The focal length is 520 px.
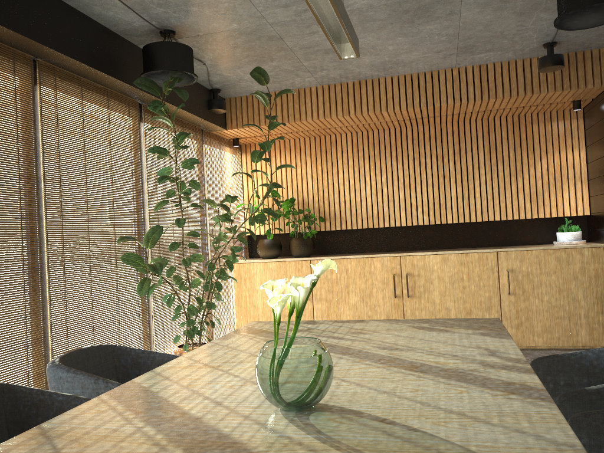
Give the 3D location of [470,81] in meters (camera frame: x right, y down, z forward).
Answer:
(2.02, -1.74, 6.25)

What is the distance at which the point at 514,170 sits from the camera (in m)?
7.18

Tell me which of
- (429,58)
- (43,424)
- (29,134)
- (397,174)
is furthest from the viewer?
(397,174)

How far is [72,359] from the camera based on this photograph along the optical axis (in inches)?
124

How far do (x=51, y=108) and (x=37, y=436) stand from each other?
3124 millimetres

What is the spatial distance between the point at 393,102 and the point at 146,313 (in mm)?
3879

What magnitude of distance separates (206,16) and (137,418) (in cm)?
358

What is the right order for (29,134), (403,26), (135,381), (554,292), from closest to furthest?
1. (135,381)
2. (29,134)
3. (403,26)
4. (554,292)

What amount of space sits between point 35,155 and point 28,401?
2.12m

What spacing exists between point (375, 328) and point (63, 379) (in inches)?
75.2

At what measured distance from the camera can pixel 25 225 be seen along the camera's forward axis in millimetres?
3863

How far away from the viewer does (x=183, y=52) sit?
4.62 meters

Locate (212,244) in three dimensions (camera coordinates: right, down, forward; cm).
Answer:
(-115, 23, 668)

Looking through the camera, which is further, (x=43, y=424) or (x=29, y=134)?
(x=29, y=134)

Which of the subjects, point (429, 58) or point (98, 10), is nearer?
point (98, 10)

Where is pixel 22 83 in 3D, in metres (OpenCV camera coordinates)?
(-2.10, -1.07, 3.92)

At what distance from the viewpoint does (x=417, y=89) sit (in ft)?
21.0

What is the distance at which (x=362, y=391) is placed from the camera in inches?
82.8

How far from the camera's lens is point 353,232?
7.95m

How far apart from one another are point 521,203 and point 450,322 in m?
4.26

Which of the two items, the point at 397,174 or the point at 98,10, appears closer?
the point at 98,10

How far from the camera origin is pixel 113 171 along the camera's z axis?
4.96 m

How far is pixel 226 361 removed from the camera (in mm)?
2769
